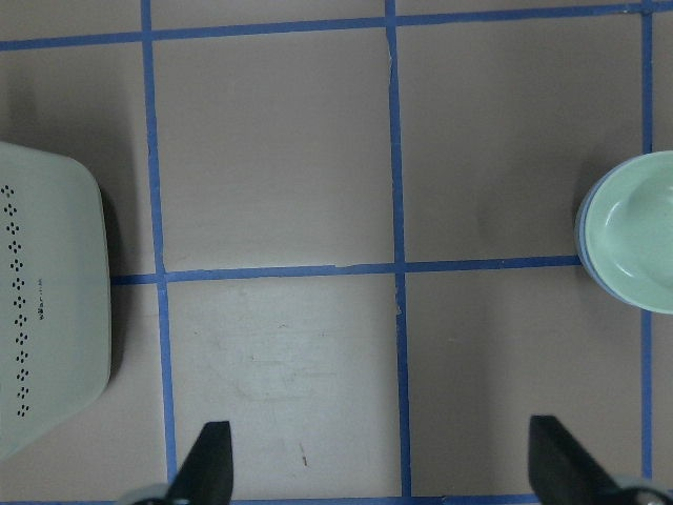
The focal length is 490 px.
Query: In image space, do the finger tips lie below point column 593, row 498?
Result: No.
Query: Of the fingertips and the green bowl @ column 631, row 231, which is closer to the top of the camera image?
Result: The green bowl @ column 631, row 231.
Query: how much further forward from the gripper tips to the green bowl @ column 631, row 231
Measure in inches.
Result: Approximately 12.2 inches.
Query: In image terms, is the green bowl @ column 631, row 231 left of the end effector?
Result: No.
